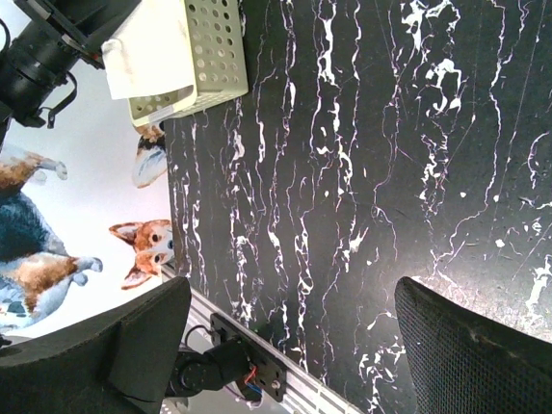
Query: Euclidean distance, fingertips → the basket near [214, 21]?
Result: 40.6 centimetres
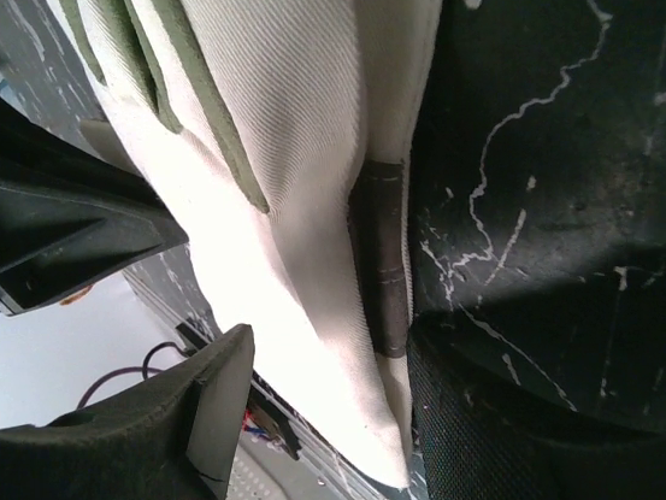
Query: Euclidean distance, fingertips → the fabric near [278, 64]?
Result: 8.7 centimetres
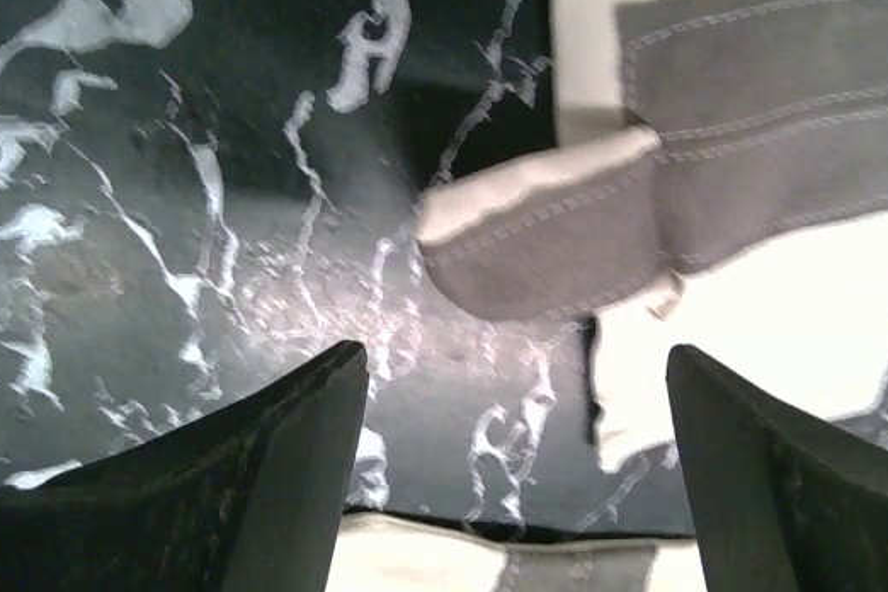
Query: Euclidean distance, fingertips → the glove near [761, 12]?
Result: 11.2 centimetres
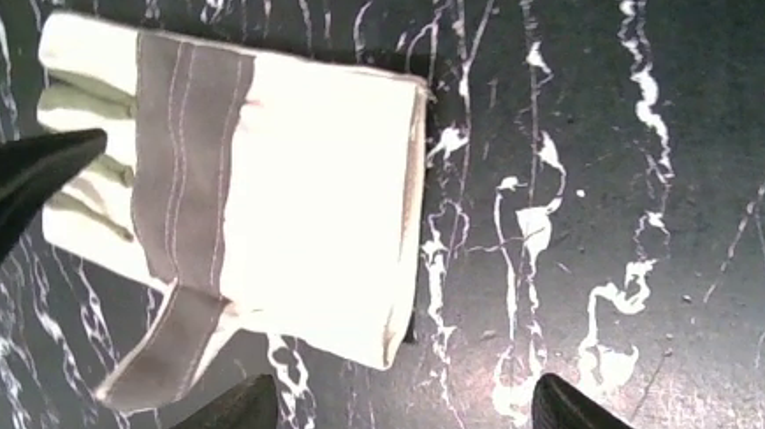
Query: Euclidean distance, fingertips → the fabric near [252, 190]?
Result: 18.4 centimetres
